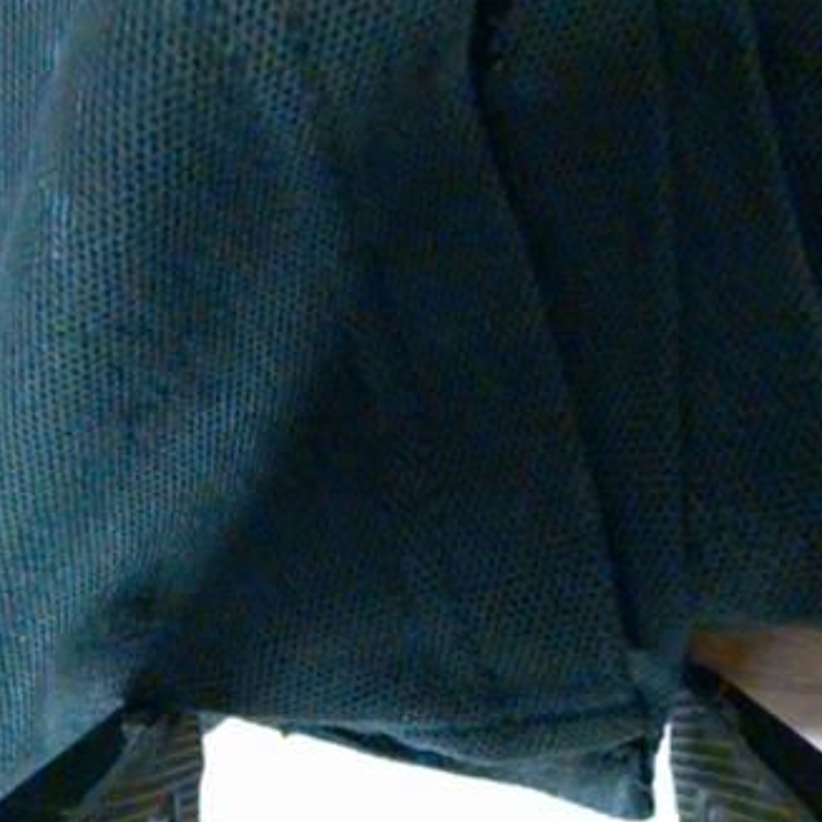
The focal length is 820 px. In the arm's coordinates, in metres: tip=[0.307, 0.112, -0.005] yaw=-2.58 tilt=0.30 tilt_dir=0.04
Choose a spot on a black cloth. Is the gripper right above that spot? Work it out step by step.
Black cloth: at (290, 355)
Where the gripper would land: (428, 738)
Offset right in the picture ~ -0.012 m
Offset up in the picture ~ 0.045 m
Picture right, in the arm's axes = (cos(yaw), sin(yaw)) = (cos(-2.58), sin(-2.58)) = (-0.846, -0.533)
Picture up, in the arm's axes = (-sin(yaw), cos(yaw)) = (0.533, -0.846)
Move = offset right * picture right + offset up * picture up = -0.012 * (-0.846, -0.533) + 0.045 * (0.533, -0.846) = (0.034, -0.032) m
Target = tip + move = (0.307, 0.112) + (0.034, -0.032) = (0.341, 0.080) m
Length of the move = sqrt(0.034**2 + (-0.032)**2) = 0.047 m
Lined up (within 0.02 m)? 0.047 >= 0.02, so no
